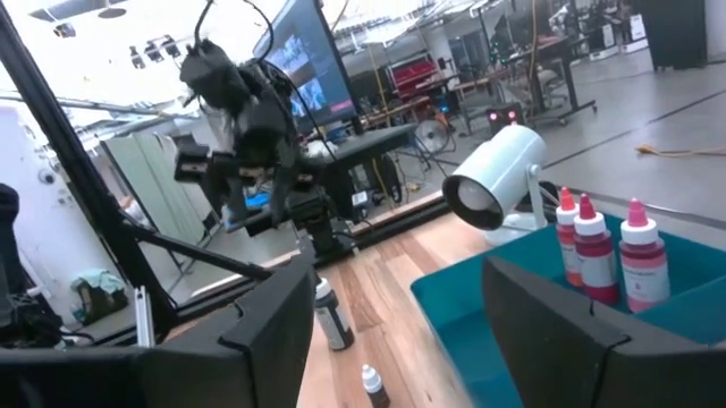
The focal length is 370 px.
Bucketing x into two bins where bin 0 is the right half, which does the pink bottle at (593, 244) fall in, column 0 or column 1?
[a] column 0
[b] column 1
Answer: a
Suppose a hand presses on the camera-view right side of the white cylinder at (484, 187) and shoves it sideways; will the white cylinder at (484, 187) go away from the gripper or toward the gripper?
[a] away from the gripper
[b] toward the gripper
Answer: b
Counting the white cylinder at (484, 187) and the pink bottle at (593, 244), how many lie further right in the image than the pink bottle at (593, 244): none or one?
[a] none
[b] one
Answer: a
